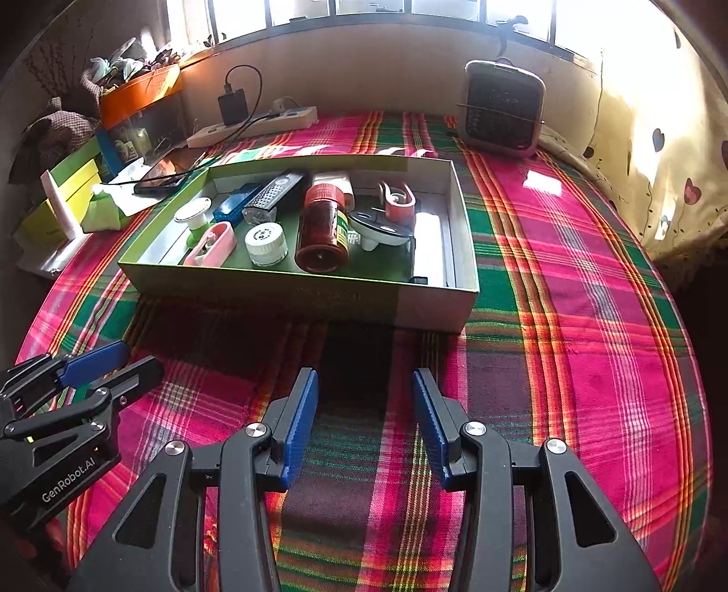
depth from camera for the surface at (594, 338)
Tell me briefly.
Answer:
Looks like 13.7 centimetres.
What's the distance to the surface at (200, 479) from the camera position? Answer in a sentence.
Answer:
I'd estimate 6.1 centimetres.
Give the depth of the small grey heater at pixel (500, 106) relative to the camera. Answer in a sentence.
Answer:
The small grey heater at pixel (500, 106) sits about 25.9 centimetres away.
Would you say the surface at (123, 322) lies more than 11 centimetres from where the camera is?
Answer:
yes
What distance separates the surface at (388, 150) from the camera? Tell me briefly.
Answer:
Roughly 30.0 centimetres.
Which has more distance from the camera: the surface at (192, 453) or the surface at (518, 138)? Answer in a sentence.
Answer:
The surface at (518, 138) is deeper.
